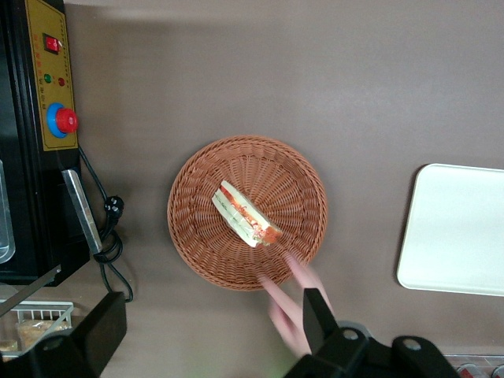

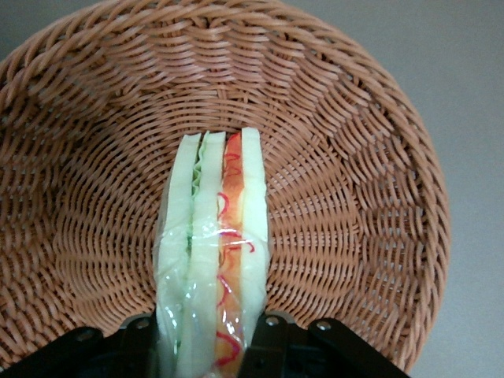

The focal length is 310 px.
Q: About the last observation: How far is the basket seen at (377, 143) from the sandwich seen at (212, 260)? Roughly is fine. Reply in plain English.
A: Somewhere around 13 cm.
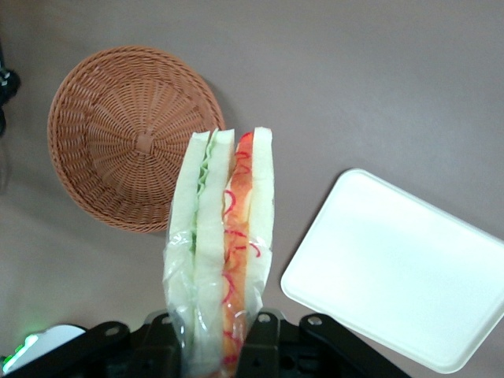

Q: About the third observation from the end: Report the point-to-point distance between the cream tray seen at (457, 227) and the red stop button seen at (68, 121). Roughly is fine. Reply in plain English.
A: It's about 77 cm.
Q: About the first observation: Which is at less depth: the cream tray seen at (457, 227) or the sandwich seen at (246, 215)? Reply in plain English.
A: That would be the sandwich.
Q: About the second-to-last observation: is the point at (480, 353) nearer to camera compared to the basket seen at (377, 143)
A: No
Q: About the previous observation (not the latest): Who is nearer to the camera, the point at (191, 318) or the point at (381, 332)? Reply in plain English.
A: It looks like the point at (191, 318) is nearer.
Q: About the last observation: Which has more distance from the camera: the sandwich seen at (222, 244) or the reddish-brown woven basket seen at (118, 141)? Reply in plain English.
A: The reddish-brown woven basket, I'd say.
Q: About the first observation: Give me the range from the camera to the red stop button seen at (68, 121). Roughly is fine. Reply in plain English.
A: About 53 cm.
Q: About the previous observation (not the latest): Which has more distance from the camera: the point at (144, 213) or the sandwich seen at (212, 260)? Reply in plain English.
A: The point at (144, 213), by depth.
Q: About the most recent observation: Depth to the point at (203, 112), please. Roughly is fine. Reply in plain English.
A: Its depth is about 50 cm.
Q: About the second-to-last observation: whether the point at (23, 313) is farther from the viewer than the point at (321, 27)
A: Yes
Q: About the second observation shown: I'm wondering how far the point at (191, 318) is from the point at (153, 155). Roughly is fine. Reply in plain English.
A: I'd say 12 cm.
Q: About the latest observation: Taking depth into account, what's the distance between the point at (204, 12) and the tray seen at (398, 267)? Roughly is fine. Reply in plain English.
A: roughly 54 cm
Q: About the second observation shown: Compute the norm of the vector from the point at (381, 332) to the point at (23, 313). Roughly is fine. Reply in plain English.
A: approx 23 cm
